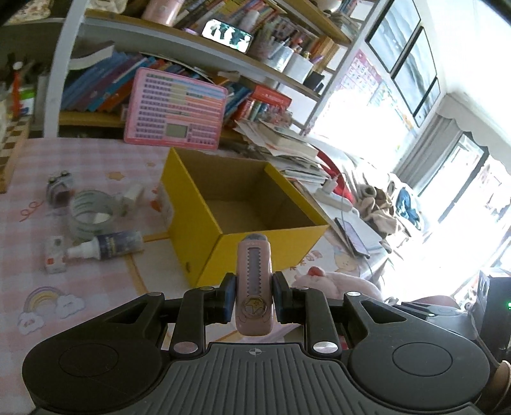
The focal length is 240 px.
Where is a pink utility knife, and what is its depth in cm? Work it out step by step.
Pixel: (255, 284)
Edges: (236, 285), (270, 285)
Size in the image = 270 − 236 = 34 px
Physical size ≈ 1.8 cm
Distance = focal length × physical size ÷ size in the image = 240 × 1.8 ÷ 34 = 12.7 cm
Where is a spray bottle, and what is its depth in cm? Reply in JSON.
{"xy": [109, 247], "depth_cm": 28.1}
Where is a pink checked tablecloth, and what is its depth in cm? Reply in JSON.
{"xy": [96, 160], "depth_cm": 44.5}
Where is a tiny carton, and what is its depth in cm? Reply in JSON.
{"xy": [55, 254], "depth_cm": 23.6}
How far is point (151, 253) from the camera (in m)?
0.35
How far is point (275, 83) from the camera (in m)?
1.07
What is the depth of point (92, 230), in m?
0.28
